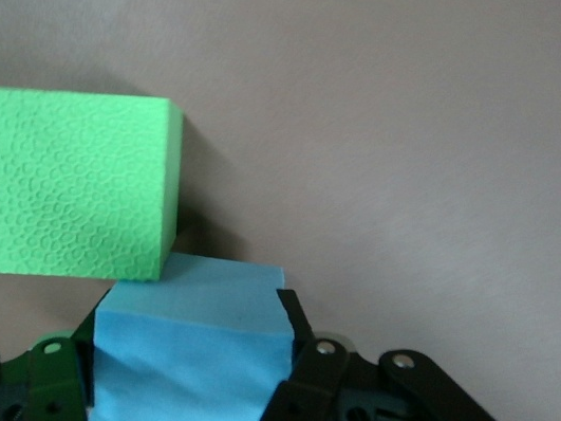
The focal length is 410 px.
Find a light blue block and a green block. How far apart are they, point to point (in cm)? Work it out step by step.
Light blue block: at (192, 351), depth: about 11.4 cm
Green block: at (76, 183), depth: about 13.0 cm
Gap in the image plane: about 6.0 cm
Depth gap = 13.0 - 11.4 = 1.6 cm
Total distance = sqrt(gap in the image plane^2 + depth gap^2) = sqrt(6.0^2 + 1.6^2) = 6.2 cm
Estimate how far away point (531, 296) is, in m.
0.202
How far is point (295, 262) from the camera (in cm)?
19.9
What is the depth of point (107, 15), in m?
0.187
